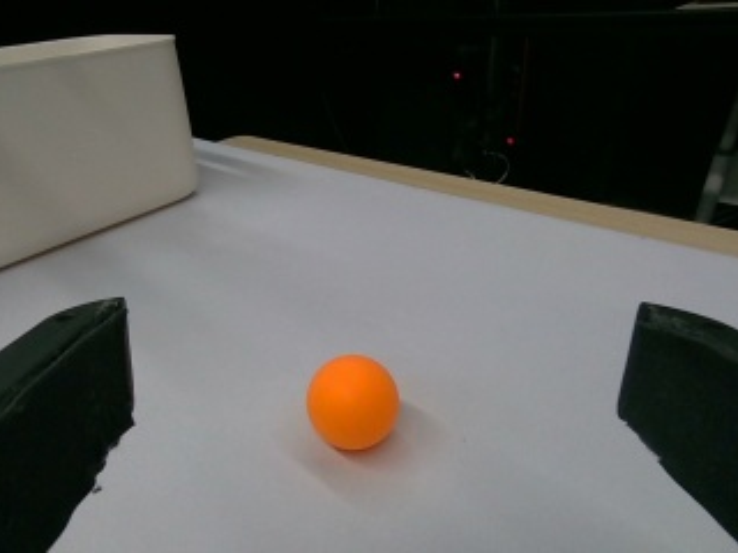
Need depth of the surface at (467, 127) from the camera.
166.4 cm from the camera.
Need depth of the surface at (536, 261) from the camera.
35.6 cm from the camera.
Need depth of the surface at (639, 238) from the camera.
37.7 cm from the camera.
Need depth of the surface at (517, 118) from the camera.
176.3 cm from the camera.
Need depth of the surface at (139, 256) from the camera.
38.8 cm from the camera.
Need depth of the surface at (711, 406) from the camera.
6.9 cm from the camera.
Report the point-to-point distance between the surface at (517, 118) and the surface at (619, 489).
Straight line: 172.9 cm.
